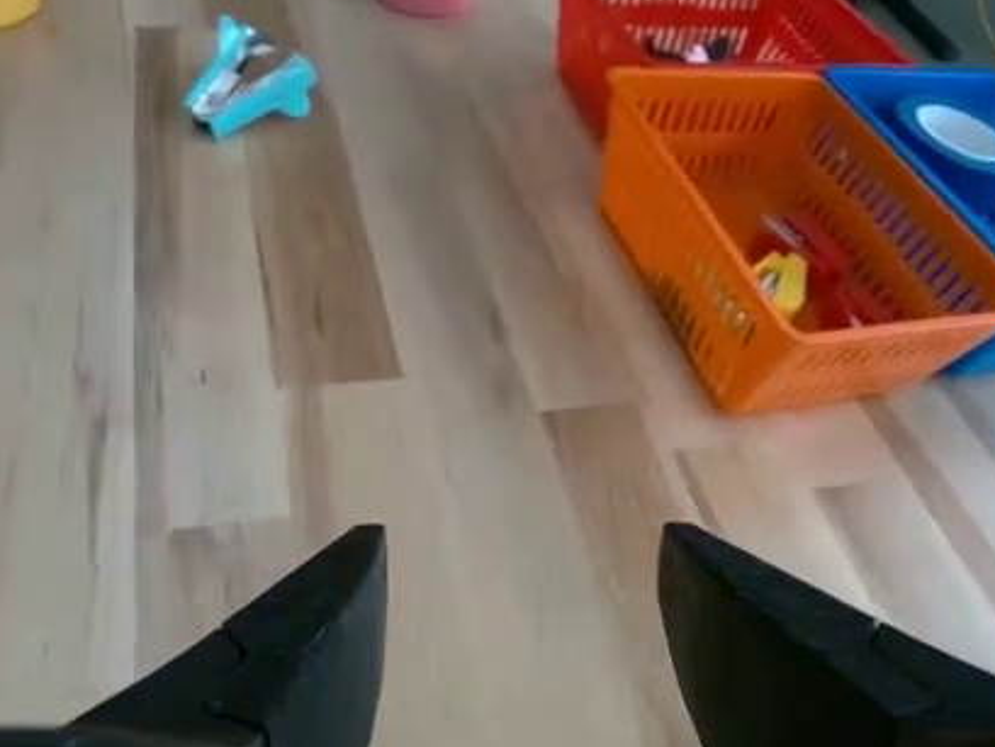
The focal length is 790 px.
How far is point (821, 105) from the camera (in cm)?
34.9
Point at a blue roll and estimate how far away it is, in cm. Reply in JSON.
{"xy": [967, 149], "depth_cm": 34.7}
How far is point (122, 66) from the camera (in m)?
0.357
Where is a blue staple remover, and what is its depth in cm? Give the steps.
Pixel: (259, 79)
Endpoints: (207, 70), (308, 114)
Size in the image = √((308 − 207)² + (114 − 70)²) = 110 px
True size ≈ 4.5 cm
Depth = focal length × true size ÷ size in the image = 790 × 4.5 ÷ 110 = 32.3 cm
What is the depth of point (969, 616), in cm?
25.7
